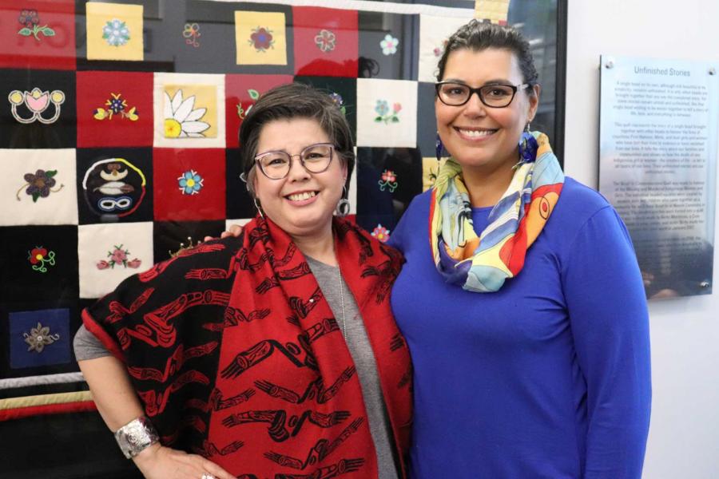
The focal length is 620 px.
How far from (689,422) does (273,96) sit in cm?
177

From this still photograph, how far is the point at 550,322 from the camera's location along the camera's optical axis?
1.06 meters

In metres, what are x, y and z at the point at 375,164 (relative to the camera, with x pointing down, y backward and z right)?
(-0.19, -1.59, 0.04)

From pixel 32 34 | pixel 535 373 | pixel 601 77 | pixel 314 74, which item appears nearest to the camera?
pixel 535 373

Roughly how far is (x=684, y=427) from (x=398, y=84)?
148 cm

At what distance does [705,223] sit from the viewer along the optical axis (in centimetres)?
196

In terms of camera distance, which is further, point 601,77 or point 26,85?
point 601,77

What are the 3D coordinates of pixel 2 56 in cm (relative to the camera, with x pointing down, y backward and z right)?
(-37, -126, -73)

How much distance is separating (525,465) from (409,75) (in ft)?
3.22

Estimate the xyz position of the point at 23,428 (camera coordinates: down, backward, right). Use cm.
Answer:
(41, -133, -72)

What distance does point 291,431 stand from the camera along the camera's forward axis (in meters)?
1.10

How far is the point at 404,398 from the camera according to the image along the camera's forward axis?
1.21 m

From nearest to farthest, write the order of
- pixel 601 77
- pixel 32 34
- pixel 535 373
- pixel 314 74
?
pixel 535 373 < pixel 32 34 < pixel 314 74 < pixel 601 77

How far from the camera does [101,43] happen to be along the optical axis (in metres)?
1.33

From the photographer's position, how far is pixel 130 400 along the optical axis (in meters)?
1.15

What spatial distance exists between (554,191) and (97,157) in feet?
3.14

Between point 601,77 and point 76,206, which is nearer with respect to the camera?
point 76,206

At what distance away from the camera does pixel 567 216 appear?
1.07 m

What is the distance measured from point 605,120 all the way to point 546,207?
0.87 m

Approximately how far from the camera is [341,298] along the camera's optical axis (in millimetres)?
1220

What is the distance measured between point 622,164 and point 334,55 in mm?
930

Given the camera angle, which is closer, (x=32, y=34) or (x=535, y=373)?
(x=535, y=373)

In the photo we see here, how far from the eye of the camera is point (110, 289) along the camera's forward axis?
138cm
